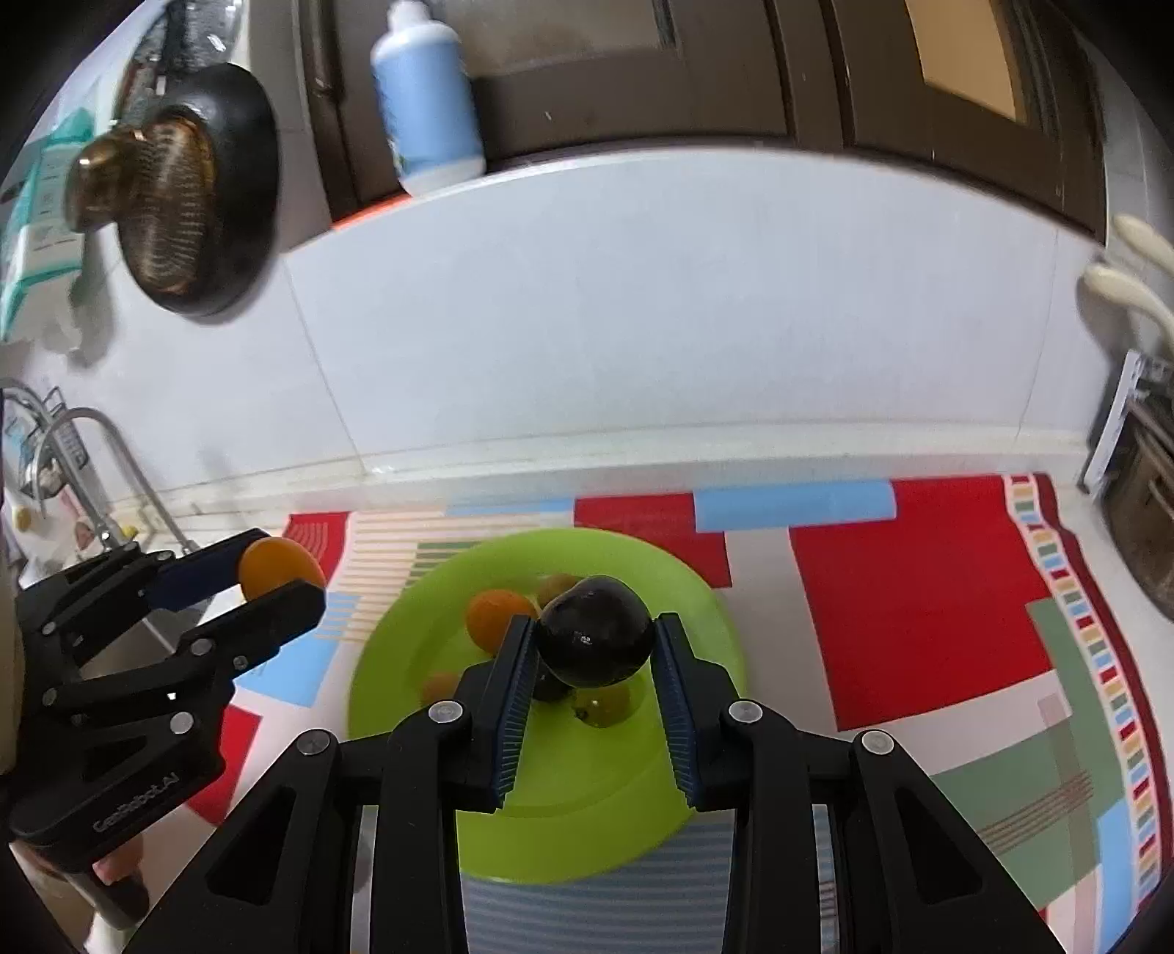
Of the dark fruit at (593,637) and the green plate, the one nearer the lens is the dark fruit.
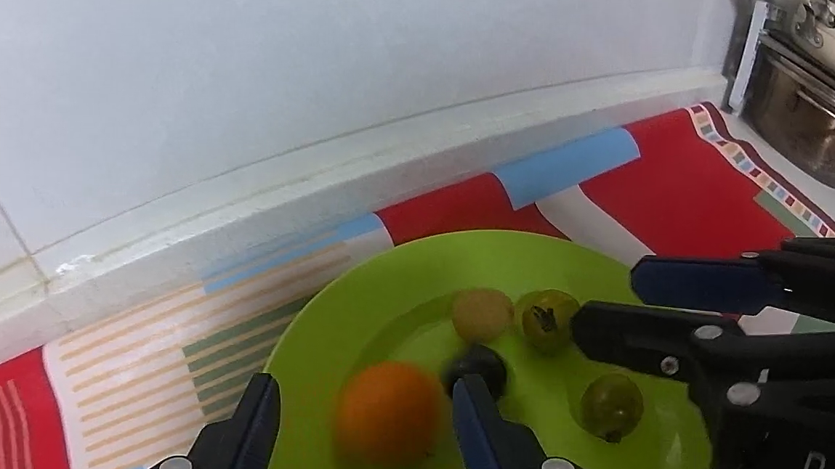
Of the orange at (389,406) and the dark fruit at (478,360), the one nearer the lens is the orange.
